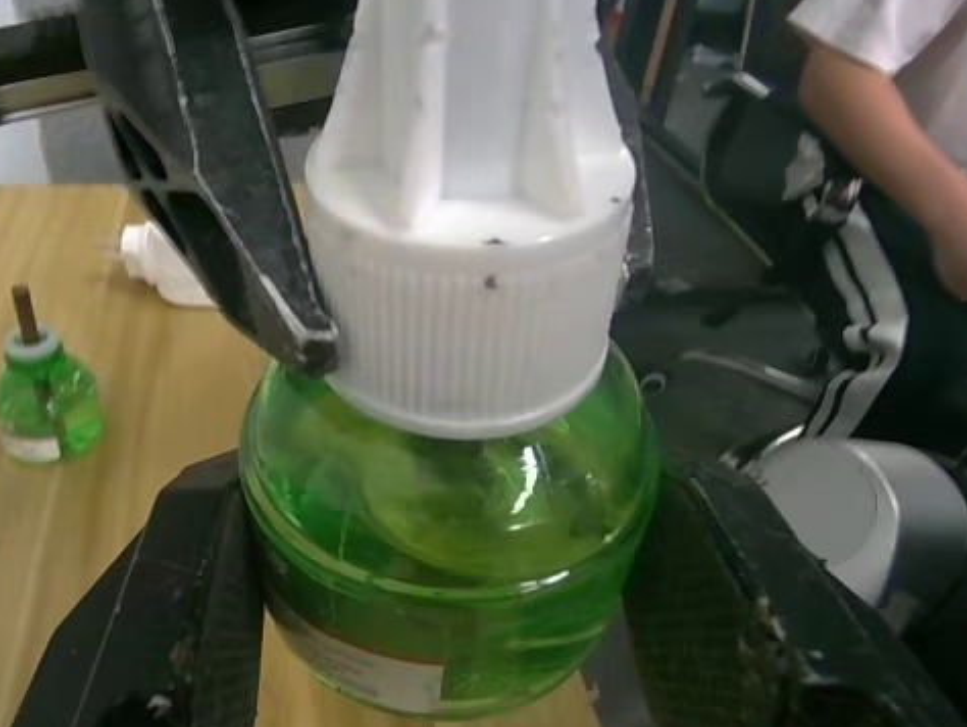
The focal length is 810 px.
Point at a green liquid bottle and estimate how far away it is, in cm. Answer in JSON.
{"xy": [443, 574], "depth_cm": 7.0}
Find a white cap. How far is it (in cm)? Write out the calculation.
Location: (470, 172)
Endpoints: (307, 180), (633, 180)
Apparent size = 633 − 307 = 326 px
True size ≈ 2.4 cm
Distance from the camera = focal length × true size / apparent size = 810 × 2.4 / 326 = 6.0 cm
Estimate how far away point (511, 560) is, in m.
0.070
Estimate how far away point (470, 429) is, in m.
0.064
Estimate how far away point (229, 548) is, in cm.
7.3
